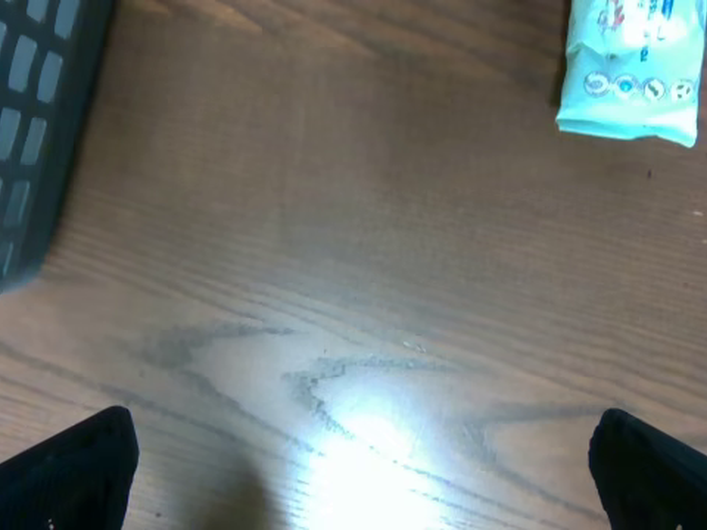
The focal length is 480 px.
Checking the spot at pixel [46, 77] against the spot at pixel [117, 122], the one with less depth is the spot at pixel [46, 77].
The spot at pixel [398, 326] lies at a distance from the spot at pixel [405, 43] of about 18 centimeters.
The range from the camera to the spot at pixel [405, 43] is 29 centimeters.
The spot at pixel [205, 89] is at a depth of 30 centimeters.
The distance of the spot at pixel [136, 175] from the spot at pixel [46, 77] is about 7 centimeters.
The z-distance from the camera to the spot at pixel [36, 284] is 32 centimeters.
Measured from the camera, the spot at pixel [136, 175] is 31 centimeters away.
